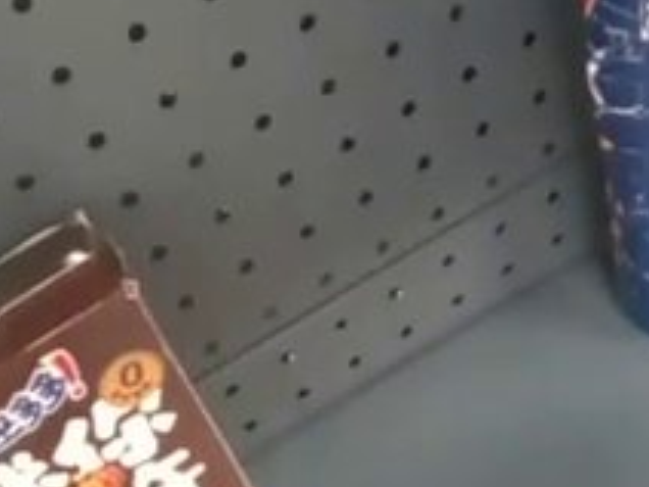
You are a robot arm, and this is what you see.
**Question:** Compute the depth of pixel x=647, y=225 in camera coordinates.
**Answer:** From the lens, pixel x=647, y=225 is about 35.9cm away.

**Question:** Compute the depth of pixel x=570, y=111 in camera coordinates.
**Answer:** From the lens, pixel x=570, y=111 is about 39.2cm away.

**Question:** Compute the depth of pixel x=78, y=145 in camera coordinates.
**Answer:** From the lens, pixel x=78, y=145 is about 30.4cm away.

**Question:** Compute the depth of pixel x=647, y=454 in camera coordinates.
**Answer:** From the lens, pixel x=647, y=454 is about 37.0cm away.

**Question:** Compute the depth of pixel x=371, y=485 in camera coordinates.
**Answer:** From the lens, pixel x=371, y=485 is about 38.9cm away.

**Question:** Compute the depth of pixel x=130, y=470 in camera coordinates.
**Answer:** From the lens, pixel x=130, y=470 is about 31.7cm away.

